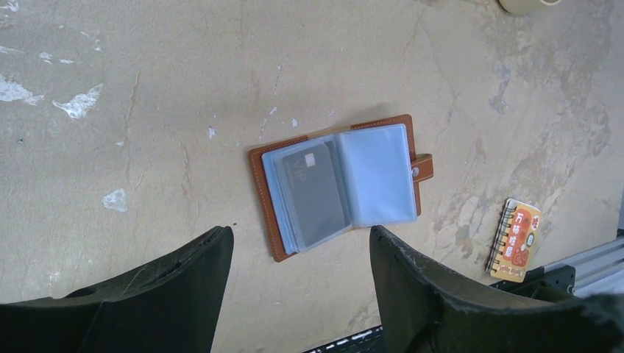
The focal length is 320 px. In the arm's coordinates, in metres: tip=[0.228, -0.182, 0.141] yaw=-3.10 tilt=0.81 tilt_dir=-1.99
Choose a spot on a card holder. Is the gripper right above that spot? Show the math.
Card holder: at (379, 173)
Where the gripper would land: (240, 191)
Error right in the image ≈ 0.123 m
Error up in the image ≈ 0.013 m
Image right, in the arm's axes = (cos(yaw), sin(yaw)) = (cos(-3.10), sin(-3.10)) = (-0.999, -0.042)
Image up, in the arm's axes = (-sin(yaw), cos(yaw)) = (0.042, -0.999)
Move = error right * image right + error up * image up = 0.123 * (-0.999, -0.042) + 0.013 * (0.042, -0.999) = (-0.122, -0.018) m
New position = tip + move = (0.228, -0.182) + (-0.122, -0.018) = (0.106, -0.200) m
Length of the move = sqrt((-0.122)^2 + (-0.018)^2) = 0.123 m
Lined up (within 0.02 m)? 0.123 >= 0.02, so no
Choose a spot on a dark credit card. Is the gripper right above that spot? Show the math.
Dark credit card: at (313, 193)
Where the gripper would land: (240, 191)
Error right in the image ≈ 0.061 m
Error up in the image ≈ -0.004 m
Image right, in the arm's axes = (cos(yaw), sin(yaw)) = (cos(-3.10), sin(-3.10)) = (-0.999, -0.042)
Image up, in the arm's axes = (-sin(yaw), cos(yaw)) = (0.042, -0.999)
Move = error right * image right + error up * image up = 0.061 * (-0.999, -0.042) + (-0.004) * (0.042, -0.999) = (-0.061, 0.001) m
New position = tip + move = (0.228, -0.182) + (-0.061, 0.001) = (0.167, -0.181) m
Length of the move = sqrt((-0.061)^2 + 0.001^2) = 0.061 m
Lined up (within 0.02 m)? 0.061 >= 0.02, so no
